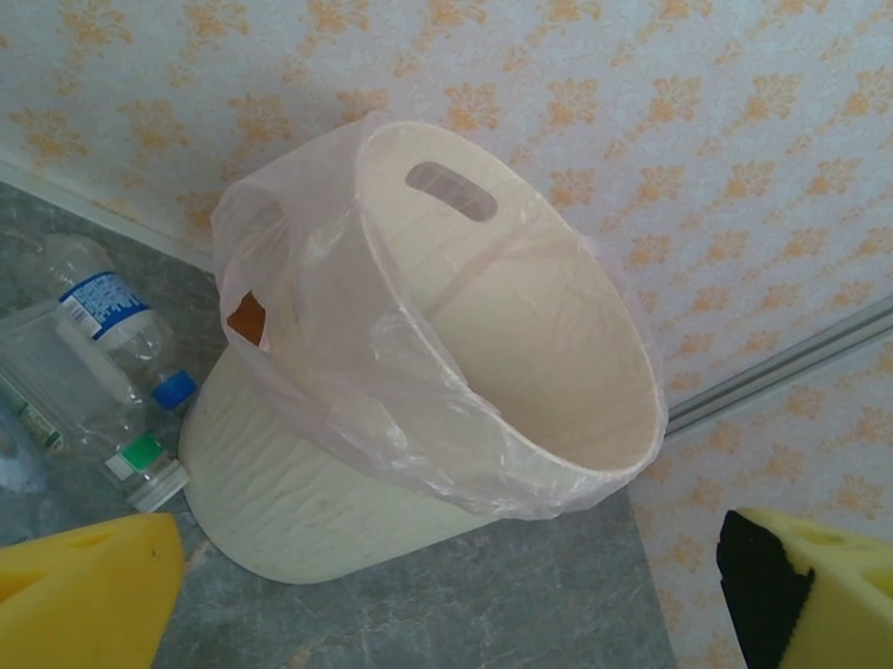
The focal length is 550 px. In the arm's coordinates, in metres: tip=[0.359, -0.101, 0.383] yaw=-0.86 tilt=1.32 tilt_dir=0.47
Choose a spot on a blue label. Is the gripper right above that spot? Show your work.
Blue label: pixel (101, 300)
Spot straight below the gripper: below the picture
Offset right in the picture ≈ -0.074 m
Offset up in the picture ≈ 0.267 m
Picture right, in the arm's axes = (cos(yaw), sin(yaw)) = (cos(-0.86), sin(-0.86)) = (0.652, -0.758)
Picture up, in the arm's axes = (-sin(yaw), cos(yaw)) = (0.758, 0.652)
Move = offset right × picture right + offset up × picture up = -0.074 × (0.652, -0.758) + 0.267 × (0.758, 0.652) = (0.154, 0.230) m
New position = tip + move = (0.359, -0.101) + (0.154, 0.230) = (0.513, 0.129) m
Distance to move = √(0.154² + 0.230²) = 0.277 m
Lined up (within 0.02 m)? 0.277 ≥ 0.02, so no
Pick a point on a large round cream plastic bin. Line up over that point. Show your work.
Large round cream plastic bin: pixel (516, 298)
Spot straight below the gripper: below the picture
Offset right in the picture ≈ 0.204 m
Offset up in the picture ≈ 0.324 m
Picture right, in the arm's axes = (cos(yaw), sin(yaw)) = (cos(-0.86), sin(-0.86)) = (0.652, -0.758)
Picture up, in the arm's axes = (-sin(yaw), cos(yaw)) = (0.758, 0.652)
Move = offset right × picture right + offset up × picture up = 0.204 × (0.652, -0.758) + 0.324 × (0.758, 0.652) = (0.379, 0.057) m
New position = tip + move = (0.359, -0.101) + (0.379, 0.057) = (0.738, -0.044) m
Distance to move = √(0.379² + 0.057²) = 0.383 m
Lined up to begin with (within 0.02 m)? 0.383 ≥ 0.02, so no
